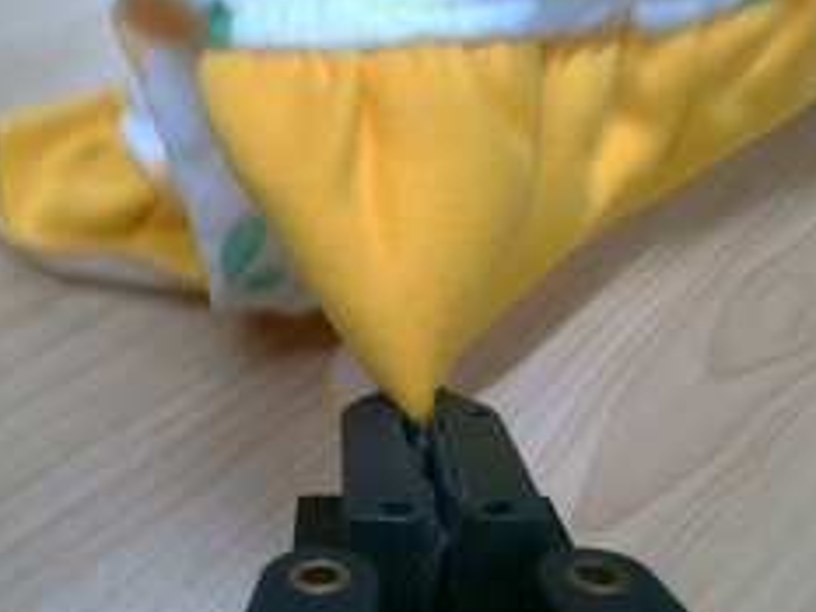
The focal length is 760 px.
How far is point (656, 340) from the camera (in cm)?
17.6
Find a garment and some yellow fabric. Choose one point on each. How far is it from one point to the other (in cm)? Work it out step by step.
Garment: at (365, 152), depth ≈ 10.2 cm
Yellow fabric: at (82, 204), depth ≈ 16.5 cm
Difference across the image ≈ 6.0 cm
Depth difference = 16.5 - 10.2 = 6.3 cm
Total distance = sqrt(difference across the image^2 + depth difference^2) = sqrt(6.0^2 + 6.3^2) = 8.7 cm
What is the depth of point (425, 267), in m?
0.102
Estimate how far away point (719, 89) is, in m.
0.153
